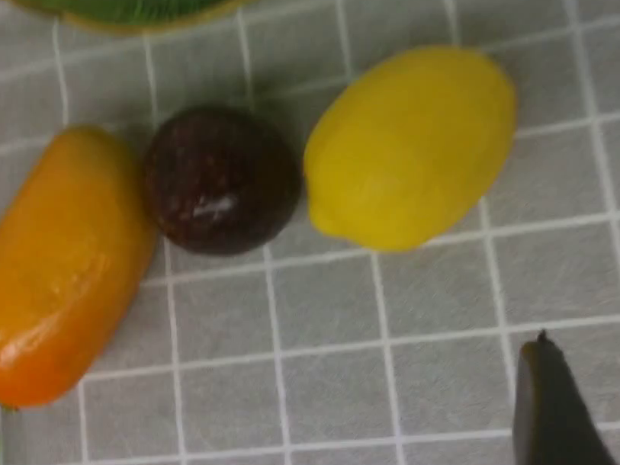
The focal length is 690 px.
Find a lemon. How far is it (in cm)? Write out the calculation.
Position in the image: (409, 142)
Edge pixels: (328, 234), (490, 61)
Size in pixels = √((490 - 328)² + (234 - 61)²) = 237 px
Real size ≈ 8.7 cm
Distance from the camera = focal length × real size / size in pixels = 690 × 8.7 / 237 = 25.3 cm
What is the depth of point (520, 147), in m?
0.280
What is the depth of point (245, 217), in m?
0.261
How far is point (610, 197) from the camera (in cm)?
26.9
